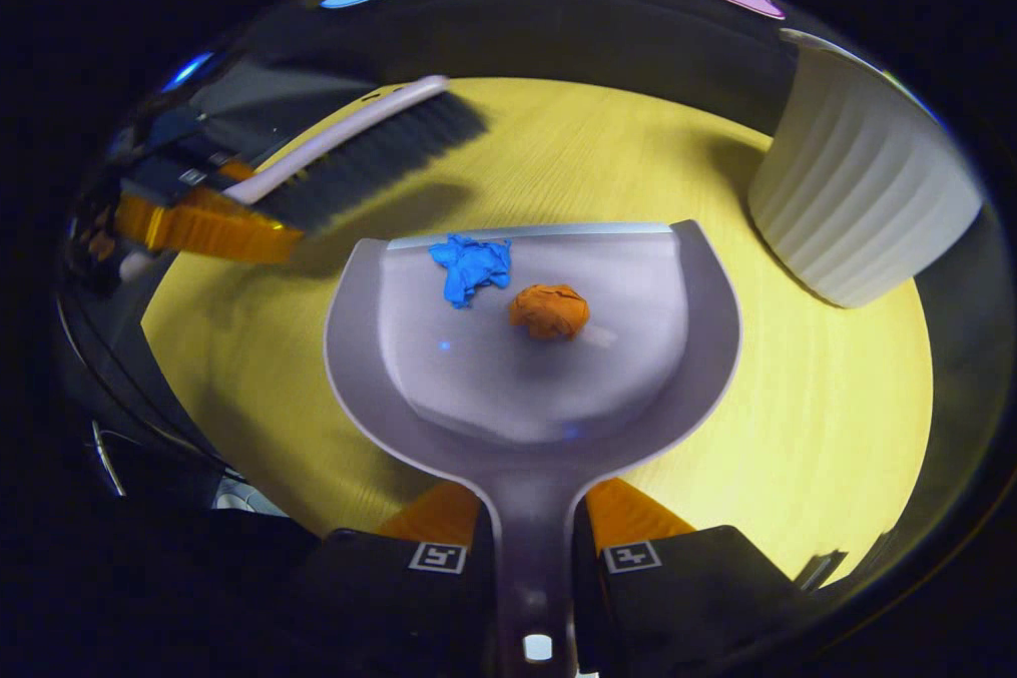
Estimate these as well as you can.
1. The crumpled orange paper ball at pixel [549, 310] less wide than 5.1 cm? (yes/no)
yes
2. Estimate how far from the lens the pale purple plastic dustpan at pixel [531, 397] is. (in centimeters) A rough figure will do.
about 14 cm
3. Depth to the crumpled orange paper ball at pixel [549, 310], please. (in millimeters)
about 148 mm
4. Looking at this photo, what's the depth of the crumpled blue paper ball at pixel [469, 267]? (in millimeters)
about 164 mm
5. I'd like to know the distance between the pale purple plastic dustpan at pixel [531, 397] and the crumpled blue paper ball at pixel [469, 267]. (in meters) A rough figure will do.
about 0.08 m
